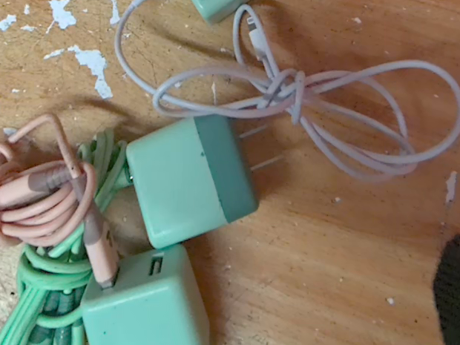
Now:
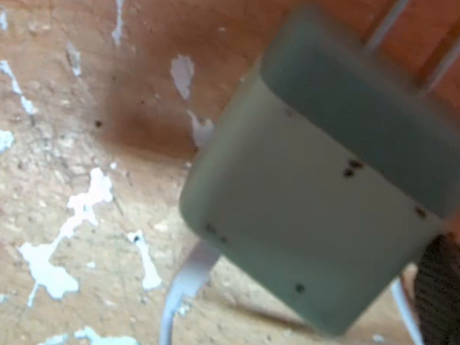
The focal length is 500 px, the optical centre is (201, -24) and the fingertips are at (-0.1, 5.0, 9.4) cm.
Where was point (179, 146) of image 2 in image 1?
out of view
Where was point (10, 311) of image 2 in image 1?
[35, 36]
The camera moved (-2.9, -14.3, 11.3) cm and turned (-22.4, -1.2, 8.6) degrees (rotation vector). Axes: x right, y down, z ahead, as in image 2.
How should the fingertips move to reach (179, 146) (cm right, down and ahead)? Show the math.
In image 1: out of view, so can't triangulate
Estimated depth ≈ 12.2 cm
Right of the camera ≈ -0.5 cm
Down from the camera ≈ 3.9 cm
From the fingertips = (right, down, depth) − fingertips = (-0.5, 3.9, 12.2) − (-0.1, 5.0, 9.4) = (-0.4, -1.1, 2.8) cm
Between the fingers? no
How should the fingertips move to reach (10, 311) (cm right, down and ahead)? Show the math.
In image 1: (35, 36)
Lens distortion: small
Without the rotation = (35, 36) rotated by (22.4, 1.2, -8.6) degrees = (39, -138)
Disparity in y = -138 − 311 = -449 px
Pixels from centre = -138 − (-24) = -114 px
Depth = (focal length × move down − pixels from centre × move ahead) ÷ disparity = (500 × (-14.3) − (-114) × 11.3) ÷ (-449) = (-7150 − (-1288.2)) ÷ (-449) = -5861.8 ÷ (-449) = 13.1 cm
Right of the camera ≈ -5.0 cm
Down from the camera ≈ 8.2 cm
From the fingertips = (right, down, depth) − fingertips = (-5.0, 8.2, 13.1) − (-0.1, 5.0, 9.4) = (-4.9, 3.2, 3.7) cm
Between the fingers? no
